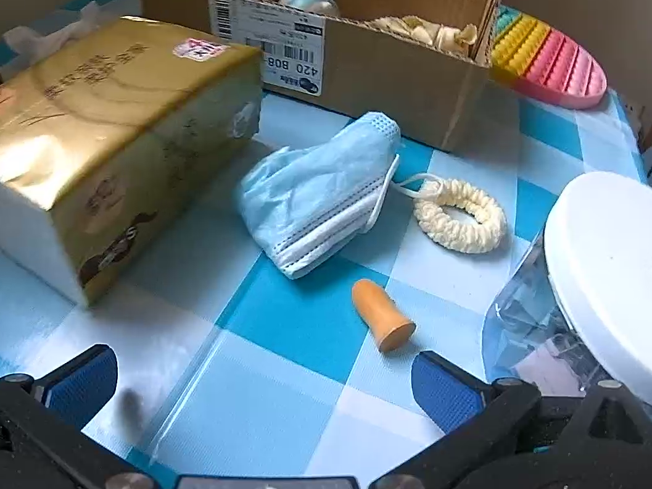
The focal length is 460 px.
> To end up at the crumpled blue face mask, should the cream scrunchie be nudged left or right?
left
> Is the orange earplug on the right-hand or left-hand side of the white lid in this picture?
left
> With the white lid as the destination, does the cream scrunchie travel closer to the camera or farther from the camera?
closer
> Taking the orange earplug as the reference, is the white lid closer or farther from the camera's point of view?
closer
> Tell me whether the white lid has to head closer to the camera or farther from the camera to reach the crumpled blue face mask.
farther
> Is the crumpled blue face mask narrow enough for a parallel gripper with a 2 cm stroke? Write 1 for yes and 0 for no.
0
